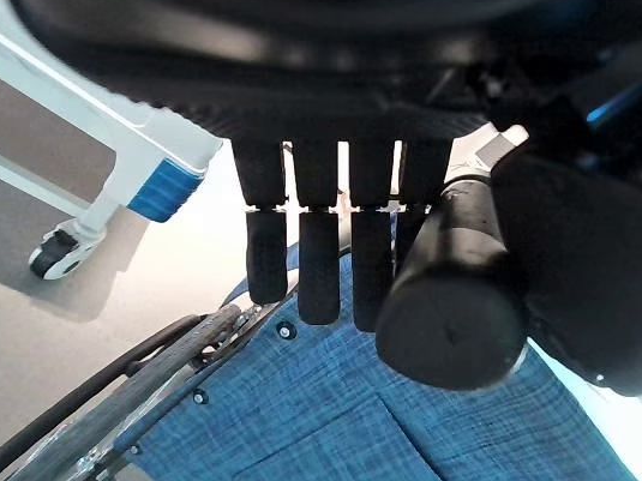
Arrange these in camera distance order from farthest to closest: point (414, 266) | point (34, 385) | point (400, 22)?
1. point (34, 385)
2. point (414, 266)
3. point (400, 22)

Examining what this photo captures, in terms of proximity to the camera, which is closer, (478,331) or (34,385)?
(478,331)

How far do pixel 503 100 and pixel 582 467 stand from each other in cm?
21.6

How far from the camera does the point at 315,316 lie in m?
0.124

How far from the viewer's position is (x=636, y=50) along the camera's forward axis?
5.2cm

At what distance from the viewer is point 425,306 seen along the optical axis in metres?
0.069

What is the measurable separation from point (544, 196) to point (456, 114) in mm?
22

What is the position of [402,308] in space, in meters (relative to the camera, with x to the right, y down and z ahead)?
(0.016, 0.014, 0.071)

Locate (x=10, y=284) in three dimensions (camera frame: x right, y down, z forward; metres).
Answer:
(-0.444, 0.066, 0.561)

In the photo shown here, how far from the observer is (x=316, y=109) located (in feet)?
0.232

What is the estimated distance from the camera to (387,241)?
0.108 m

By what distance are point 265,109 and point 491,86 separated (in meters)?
0.040

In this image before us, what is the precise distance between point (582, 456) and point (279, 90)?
0.231 m

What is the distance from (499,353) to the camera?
6.6cm

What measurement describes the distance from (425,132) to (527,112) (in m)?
0.021

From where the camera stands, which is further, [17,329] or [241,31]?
[17,329]

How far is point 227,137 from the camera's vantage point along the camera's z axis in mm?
82

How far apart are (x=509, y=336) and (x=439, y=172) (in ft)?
0.176

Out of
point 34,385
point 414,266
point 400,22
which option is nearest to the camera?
point 400,22

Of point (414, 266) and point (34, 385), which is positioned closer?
point (414, 266)

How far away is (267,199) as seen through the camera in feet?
0.359

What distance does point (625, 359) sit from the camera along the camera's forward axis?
0.055 m

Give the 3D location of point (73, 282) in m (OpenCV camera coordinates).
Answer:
(-0.395, 0.070, 0.622)
